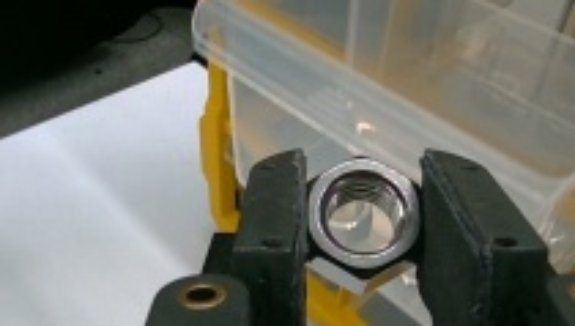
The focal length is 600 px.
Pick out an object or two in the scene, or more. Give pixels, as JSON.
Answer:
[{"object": "shiny steel hex nut", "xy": [360, 215]}, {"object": "pulled-out clear drawer", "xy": [447, 67]}]

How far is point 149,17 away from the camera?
1.950 m

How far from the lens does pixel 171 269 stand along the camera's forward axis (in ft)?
1.524

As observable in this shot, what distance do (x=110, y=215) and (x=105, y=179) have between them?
1.79 inches

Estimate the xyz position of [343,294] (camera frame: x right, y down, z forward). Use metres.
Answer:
(0.039, 0.090, 0.406)

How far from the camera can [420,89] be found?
233 millimetres

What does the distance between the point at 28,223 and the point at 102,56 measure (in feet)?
4.449

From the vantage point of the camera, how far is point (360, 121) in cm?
14.9

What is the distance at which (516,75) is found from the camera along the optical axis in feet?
0.654

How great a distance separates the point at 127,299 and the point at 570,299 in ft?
1.351

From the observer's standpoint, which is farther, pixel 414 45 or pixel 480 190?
pixel 414 45

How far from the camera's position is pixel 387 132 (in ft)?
0.470

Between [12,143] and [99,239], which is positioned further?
[12,143]

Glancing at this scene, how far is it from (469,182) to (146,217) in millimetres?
441

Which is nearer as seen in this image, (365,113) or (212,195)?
(365,113)

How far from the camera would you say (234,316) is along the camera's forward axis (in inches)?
2.60

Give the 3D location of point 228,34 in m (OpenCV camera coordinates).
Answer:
(-0.017, -0.038, 0.175)

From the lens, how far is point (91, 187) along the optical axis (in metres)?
0.528
